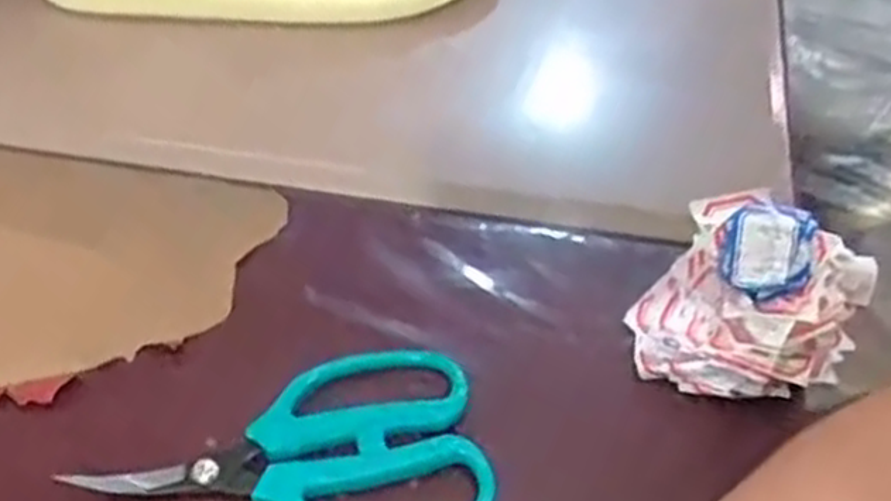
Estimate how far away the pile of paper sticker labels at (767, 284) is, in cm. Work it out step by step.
Endpoints: (634, 303), (870, 301)
Physical size ≈ 9.2 cm
Size in pixels = sqrt((870 - 634)^2 + (303 - 301)^2) = 236 px
Focal length ≈ 990 px
Depth = focal length * physical size / size in pixels = 990 * 9.2 / 236 = 38.6 cm
